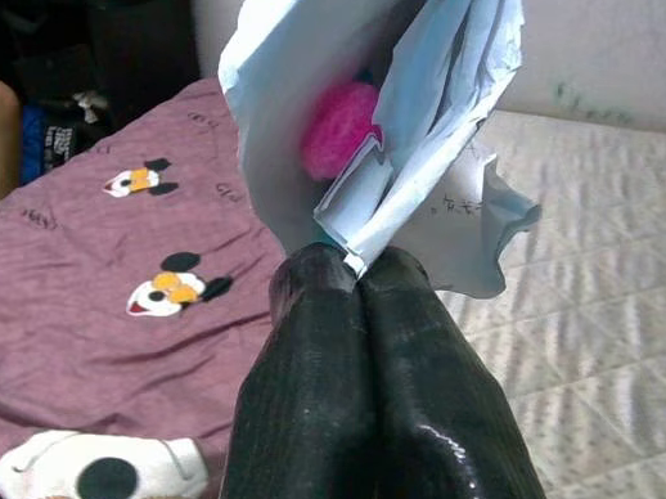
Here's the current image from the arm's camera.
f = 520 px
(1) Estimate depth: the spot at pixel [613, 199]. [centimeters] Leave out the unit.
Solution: 91.2
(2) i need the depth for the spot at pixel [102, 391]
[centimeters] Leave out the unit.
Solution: 54.5
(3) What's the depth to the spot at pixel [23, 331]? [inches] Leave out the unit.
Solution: 24.8
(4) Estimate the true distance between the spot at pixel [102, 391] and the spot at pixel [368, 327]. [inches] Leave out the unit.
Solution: 21.5
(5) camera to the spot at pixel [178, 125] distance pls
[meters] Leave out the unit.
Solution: 1.126
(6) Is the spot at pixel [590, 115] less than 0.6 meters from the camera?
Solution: no
